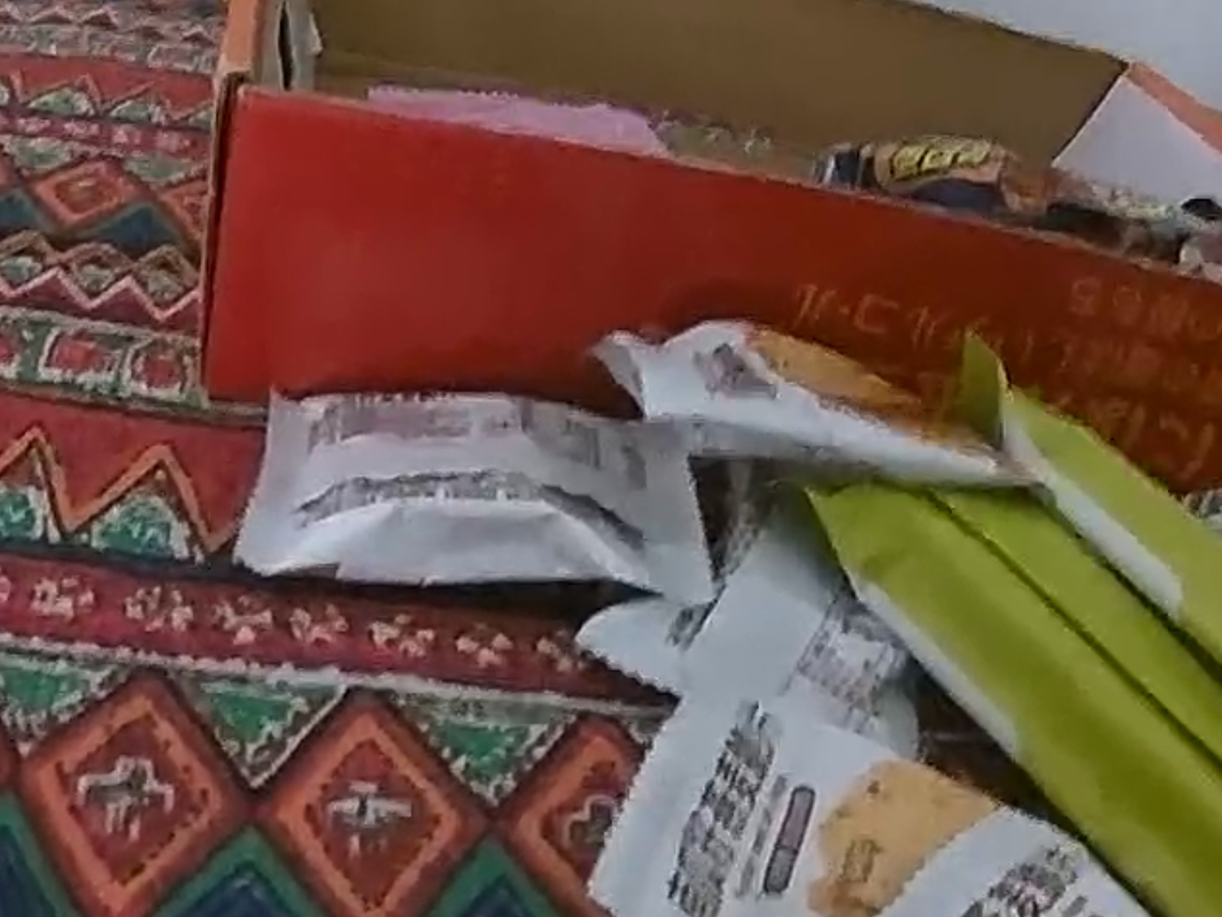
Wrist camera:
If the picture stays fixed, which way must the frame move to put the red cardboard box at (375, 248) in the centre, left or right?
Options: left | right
left
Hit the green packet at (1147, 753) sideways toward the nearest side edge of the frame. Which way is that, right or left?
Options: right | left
right
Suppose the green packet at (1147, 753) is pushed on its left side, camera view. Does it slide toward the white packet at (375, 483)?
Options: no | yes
no
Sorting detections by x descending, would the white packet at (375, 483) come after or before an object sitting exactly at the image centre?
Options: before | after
after
